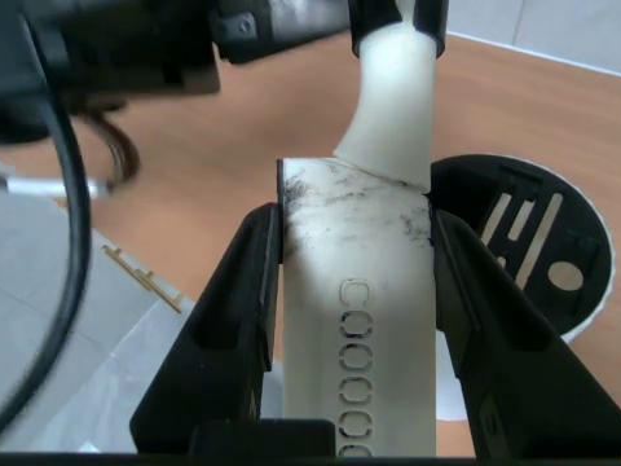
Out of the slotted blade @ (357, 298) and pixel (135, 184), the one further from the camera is pixel (135, 184).
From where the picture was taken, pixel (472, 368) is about 9.0 cm away.
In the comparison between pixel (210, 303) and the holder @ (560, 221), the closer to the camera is pixel (210, 303).
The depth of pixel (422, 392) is 12.0 cm.
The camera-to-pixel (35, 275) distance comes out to 104.4 cm.
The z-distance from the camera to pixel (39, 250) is 102.6 cm.
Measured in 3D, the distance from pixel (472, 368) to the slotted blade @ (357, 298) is 3.9 cm.
